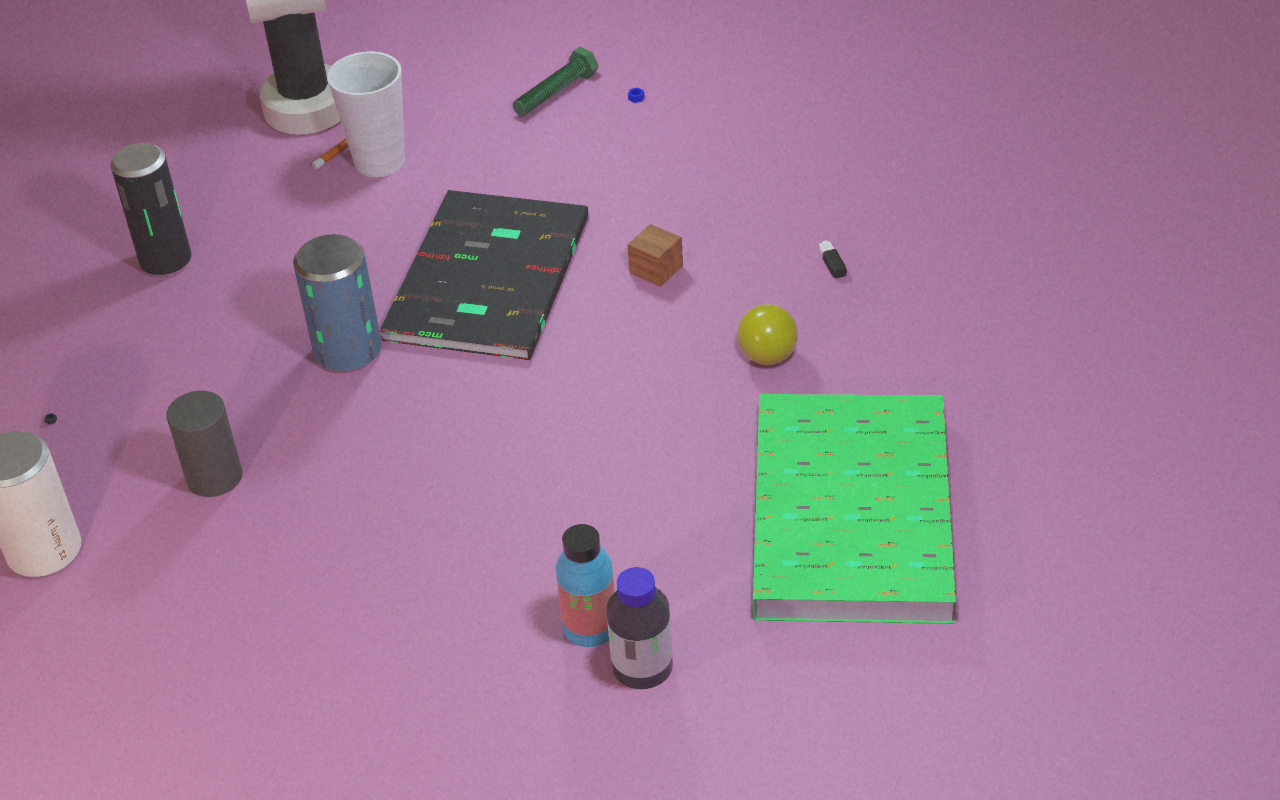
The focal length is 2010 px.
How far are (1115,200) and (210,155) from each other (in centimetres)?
95.8

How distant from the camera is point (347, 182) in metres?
2.128

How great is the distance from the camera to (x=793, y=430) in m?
1.793

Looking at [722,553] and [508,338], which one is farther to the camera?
[508,338]

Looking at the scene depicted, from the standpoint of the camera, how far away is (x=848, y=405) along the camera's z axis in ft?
5.944

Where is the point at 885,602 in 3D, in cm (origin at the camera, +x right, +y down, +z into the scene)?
(20.1, 16.6, 165.2)

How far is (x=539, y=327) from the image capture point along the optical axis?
1934mm

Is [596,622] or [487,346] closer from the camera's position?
[596,622]

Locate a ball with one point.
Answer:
(767, 334)

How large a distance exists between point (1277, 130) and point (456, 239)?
0.866 meters

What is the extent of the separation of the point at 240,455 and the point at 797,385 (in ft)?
1.698

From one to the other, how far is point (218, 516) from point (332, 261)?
0.255 metres

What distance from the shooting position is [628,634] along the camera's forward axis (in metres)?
1.584

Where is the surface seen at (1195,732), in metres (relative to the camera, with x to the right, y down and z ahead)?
(0.434, 0.260, 1.573)

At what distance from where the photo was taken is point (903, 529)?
1702 millimetres

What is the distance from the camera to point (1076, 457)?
5.873 ft

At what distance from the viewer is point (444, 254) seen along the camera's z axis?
2.014 metres

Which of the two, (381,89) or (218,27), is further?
(218,27)

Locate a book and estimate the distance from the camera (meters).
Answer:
[852,510], 1.721 meters
